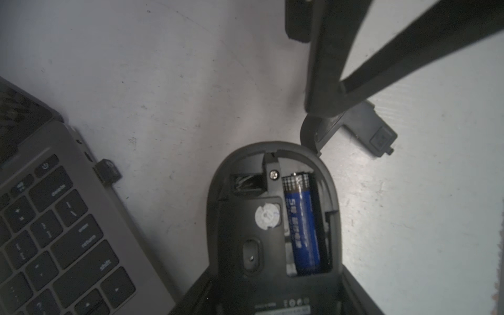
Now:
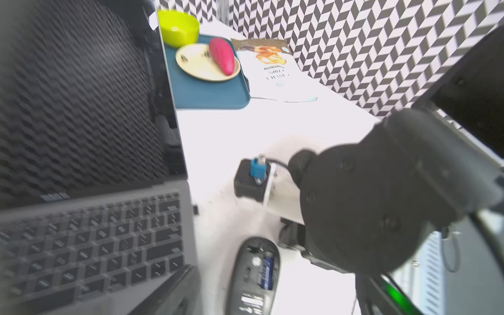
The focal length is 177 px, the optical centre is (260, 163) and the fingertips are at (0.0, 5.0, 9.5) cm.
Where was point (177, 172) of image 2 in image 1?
[21, 113]
